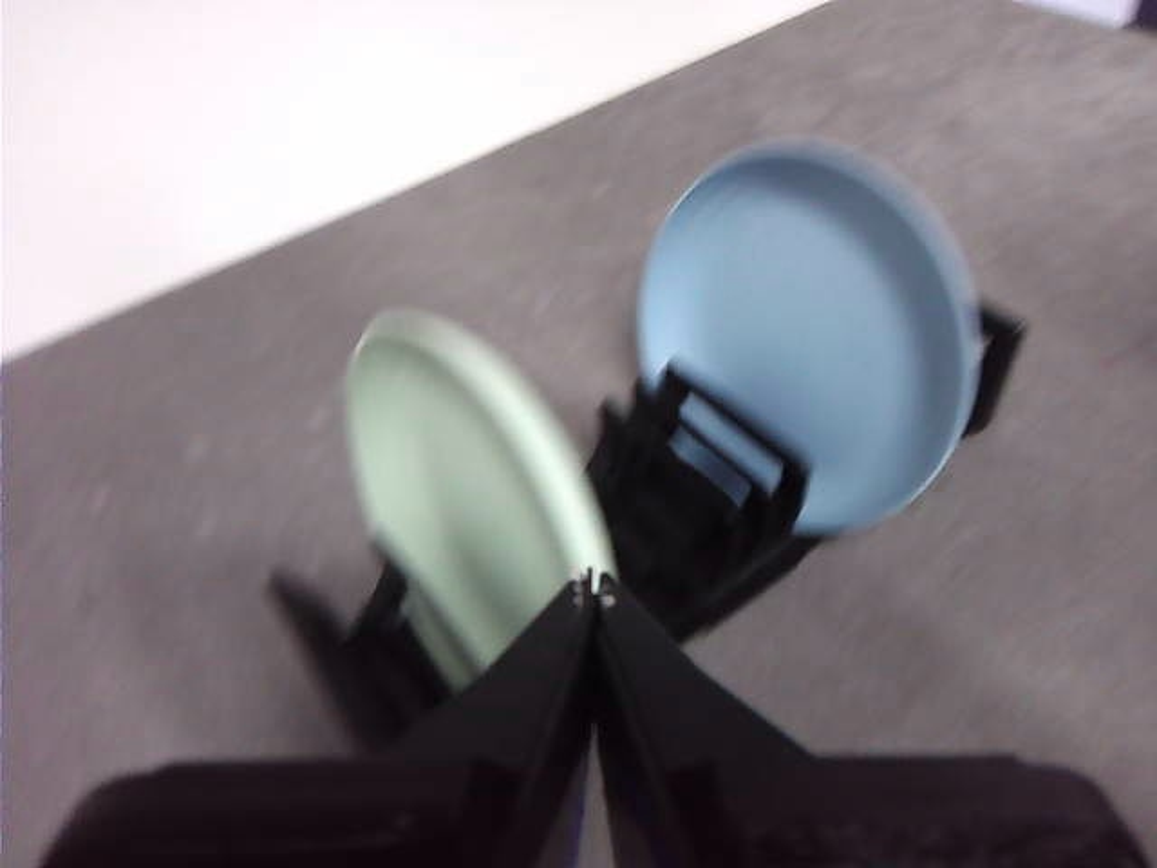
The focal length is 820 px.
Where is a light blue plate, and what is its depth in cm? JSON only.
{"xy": [808, 288], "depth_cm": 43.9}
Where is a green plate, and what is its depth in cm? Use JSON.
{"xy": [476, 496], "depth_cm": 38.0}
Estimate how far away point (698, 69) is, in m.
0.84
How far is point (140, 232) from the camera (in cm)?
63.8
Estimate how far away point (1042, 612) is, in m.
0.42
